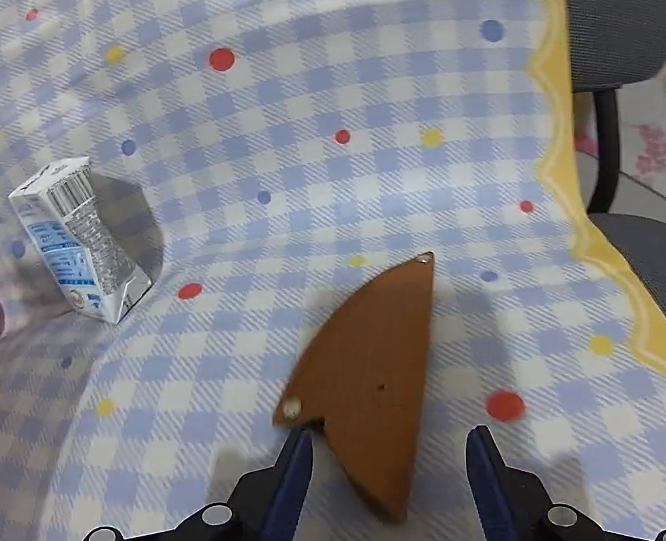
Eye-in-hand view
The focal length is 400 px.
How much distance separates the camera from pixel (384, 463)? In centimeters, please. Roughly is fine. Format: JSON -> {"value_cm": 12}
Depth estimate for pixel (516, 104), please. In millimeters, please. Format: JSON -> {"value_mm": 224}
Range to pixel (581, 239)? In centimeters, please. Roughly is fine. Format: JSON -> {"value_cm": 21}
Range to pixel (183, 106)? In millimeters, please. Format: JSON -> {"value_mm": 232}
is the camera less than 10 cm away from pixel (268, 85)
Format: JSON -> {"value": false}
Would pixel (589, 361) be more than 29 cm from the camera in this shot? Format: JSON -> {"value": false}
